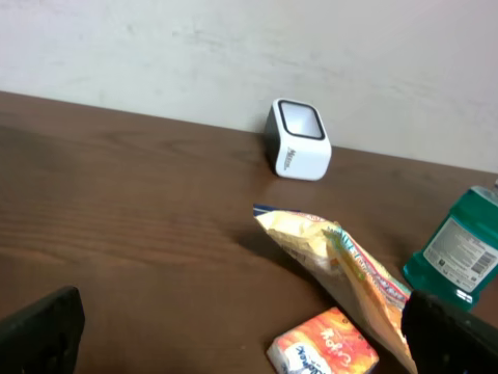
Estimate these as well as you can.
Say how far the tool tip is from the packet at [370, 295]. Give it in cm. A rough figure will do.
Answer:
21 centimetres
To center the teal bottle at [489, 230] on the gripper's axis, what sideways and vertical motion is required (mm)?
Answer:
235 millimetres to the right; 103 millimetres down
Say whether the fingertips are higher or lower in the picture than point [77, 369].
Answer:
higher
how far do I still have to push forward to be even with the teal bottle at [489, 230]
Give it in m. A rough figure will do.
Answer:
0.20 metres
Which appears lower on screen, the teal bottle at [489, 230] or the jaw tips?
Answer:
the jaw tips
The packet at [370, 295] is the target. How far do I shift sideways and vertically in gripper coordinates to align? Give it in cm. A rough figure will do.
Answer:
10 centimetres to the right; 12 centimetres down
